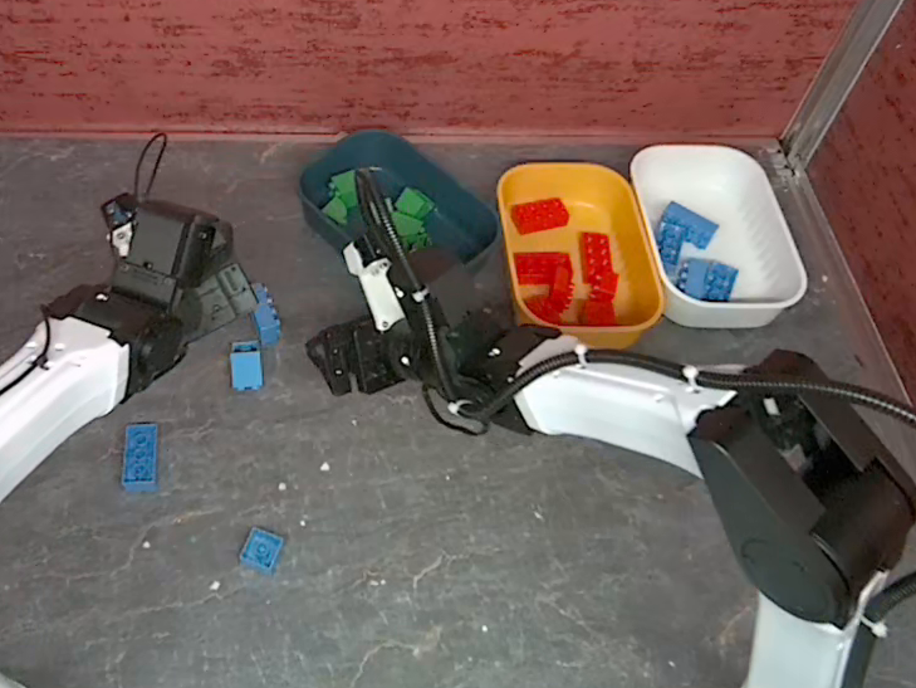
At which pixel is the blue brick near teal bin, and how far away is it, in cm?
(142, 443), 94.0 cm
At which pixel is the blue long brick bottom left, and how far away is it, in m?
(261, 549), 0.875 m
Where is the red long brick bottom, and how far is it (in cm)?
(544, 215), 112.7 cm
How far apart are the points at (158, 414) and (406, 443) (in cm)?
26.9
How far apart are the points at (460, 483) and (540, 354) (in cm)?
29.9
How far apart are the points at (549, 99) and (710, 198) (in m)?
0.239
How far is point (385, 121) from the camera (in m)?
1.249
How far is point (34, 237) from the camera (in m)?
1.143
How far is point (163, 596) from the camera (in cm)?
86.1
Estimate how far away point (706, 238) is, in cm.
110.8
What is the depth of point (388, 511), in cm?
91.5
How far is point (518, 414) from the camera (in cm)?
69.2
